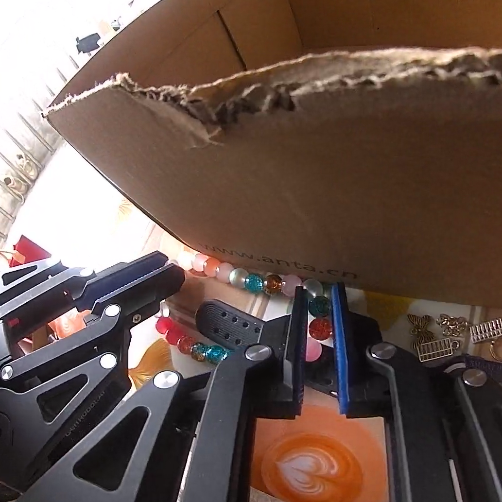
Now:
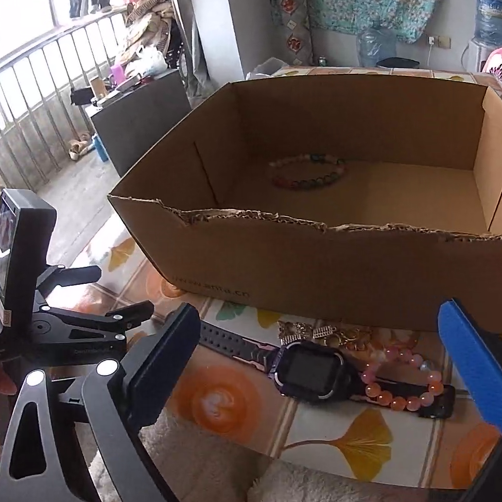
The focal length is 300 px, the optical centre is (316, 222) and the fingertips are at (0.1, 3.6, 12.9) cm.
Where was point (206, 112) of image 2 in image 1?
out of view
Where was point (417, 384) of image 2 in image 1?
out of view
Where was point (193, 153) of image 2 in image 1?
[218, 28]
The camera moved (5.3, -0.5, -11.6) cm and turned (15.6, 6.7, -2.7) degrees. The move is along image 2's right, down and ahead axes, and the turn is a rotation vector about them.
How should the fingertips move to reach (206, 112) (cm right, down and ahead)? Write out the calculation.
Match in image 1: out of view, so can't triangulate
Depth by eye ~ 28.2 cm
Right of the camera ~ -11.5 cm
Down from the camera ~ -11.5 cm
Offset = (right, down, depth) - fingertips = (-11.5, -11.5, 28.2) - (0.1, 3.6, 12.9) = (-11.6, -15.1, 15.3) cm
Would closing now pinch that exact spot? no
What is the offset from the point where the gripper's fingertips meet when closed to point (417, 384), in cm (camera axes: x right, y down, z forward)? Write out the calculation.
Match in image 1: out of view, so can't triangulate
Depth by eye ~ 17.3 cm
Right of the camera ~ 6.8 cm
Down from the camera ~ 11.0 cm
Offset = (right, down, depth) - fingertips = (6.8, 11.0, 17.3) - (0.1, 3.6, 12.9) = (6.7, 7.4, 4.4) cm
Would closing now pinch that exact spot? no
